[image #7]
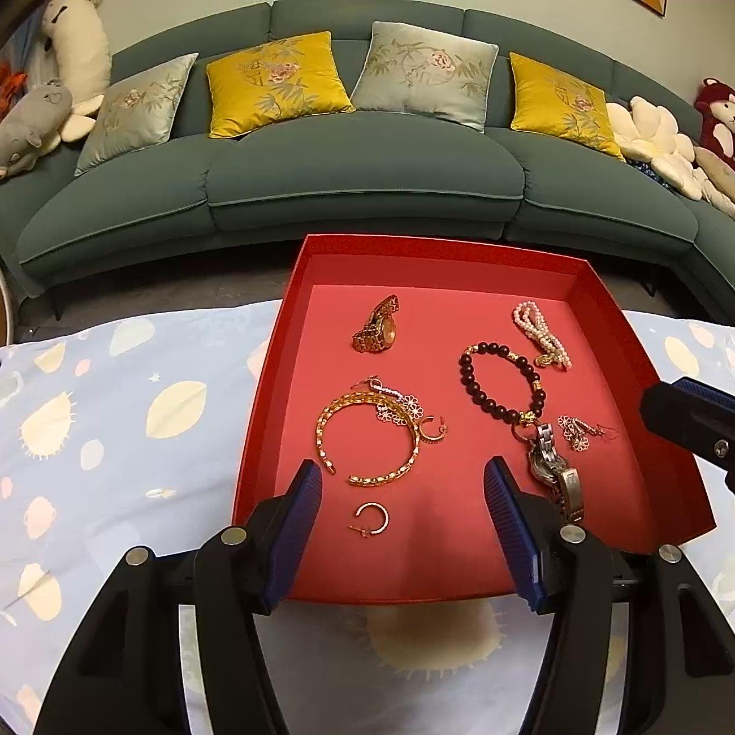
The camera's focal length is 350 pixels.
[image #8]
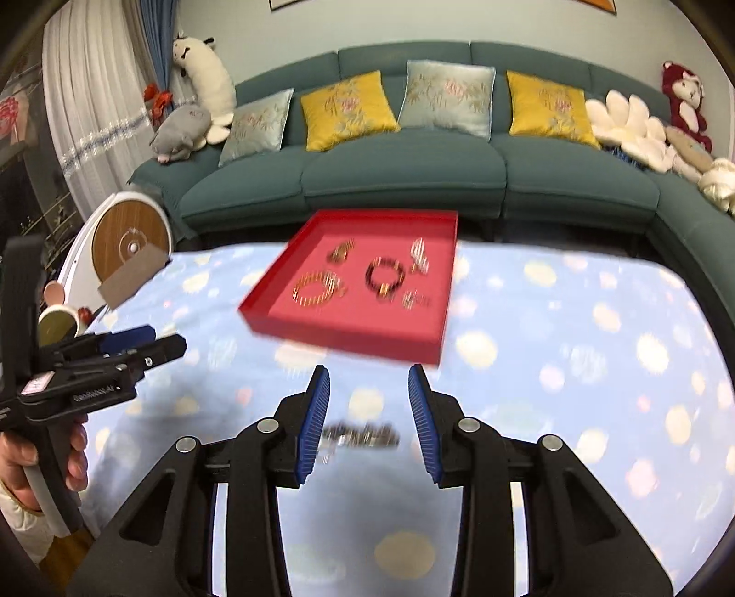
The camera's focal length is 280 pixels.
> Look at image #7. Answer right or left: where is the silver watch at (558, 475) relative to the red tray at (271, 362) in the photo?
right
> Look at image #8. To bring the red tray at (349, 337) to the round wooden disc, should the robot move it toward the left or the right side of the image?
left
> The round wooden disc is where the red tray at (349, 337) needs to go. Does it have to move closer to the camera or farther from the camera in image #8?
farther
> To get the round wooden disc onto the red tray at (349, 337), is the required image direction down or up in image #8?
down
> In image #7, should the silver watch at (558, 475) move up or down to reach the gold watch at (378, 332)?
up
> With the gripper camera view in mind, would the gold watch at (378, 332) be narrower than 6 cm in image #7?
yep
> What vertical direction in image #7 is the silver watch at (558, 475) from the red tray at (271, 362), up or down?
down
